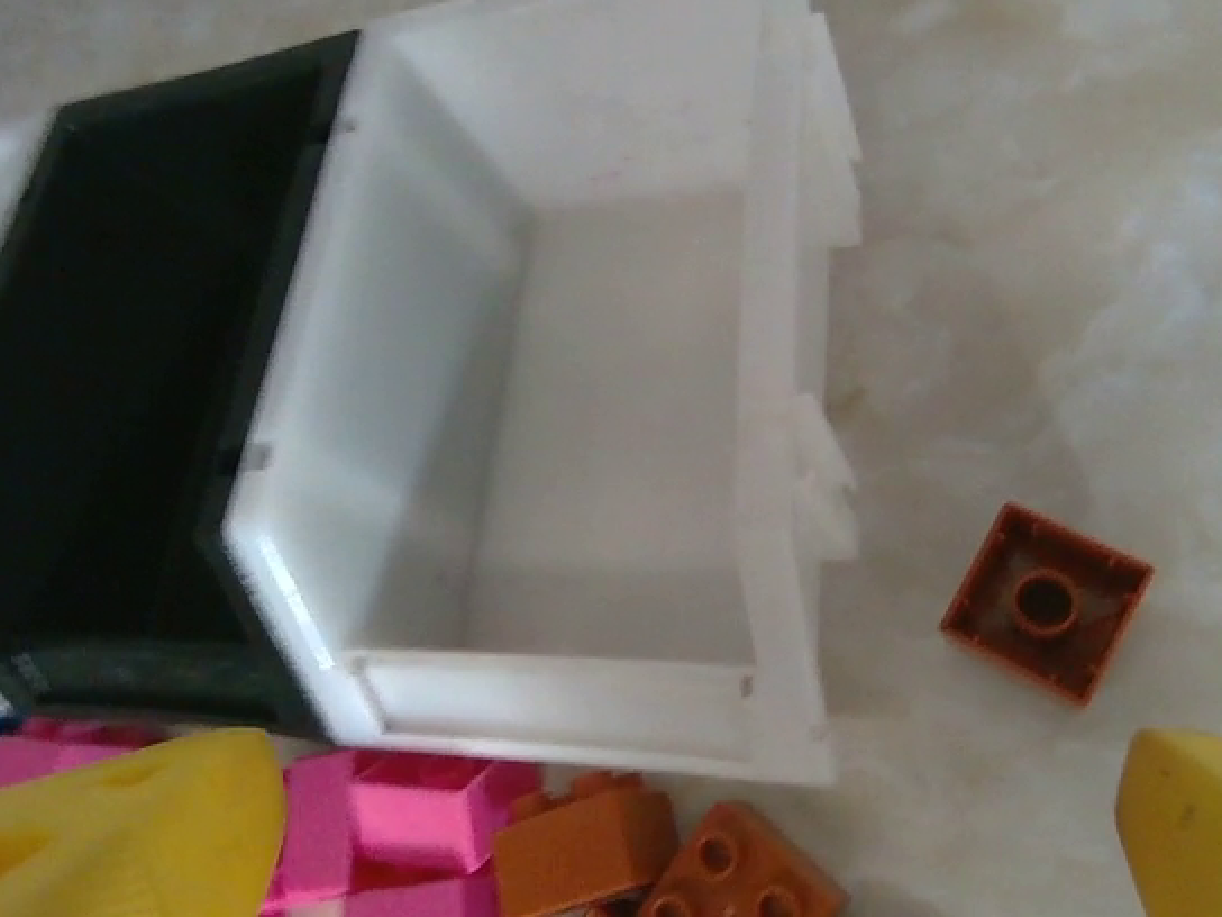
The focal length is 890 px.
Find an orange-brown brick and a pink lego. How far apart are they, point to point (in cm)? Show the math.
Orange-brown brick: pixel (594, 846), depth ~ 18.4 cm
Pink lego: pixel (430, 812), depth ~ 19.7 cm
Difference in the image plane ~ 3.8 cm
Depth difference = 19.7 - 18.4 = 1.3 cm
Straight-line distance = sqrt(difference in the image plane**2 + depth difference**2) = sqrt(3.8**2 + 1.3**2) = 4.0 cm
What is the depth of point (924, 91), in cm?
26.2
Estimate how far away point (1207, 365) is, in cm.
20.7
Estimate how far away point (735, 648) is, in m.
0.221
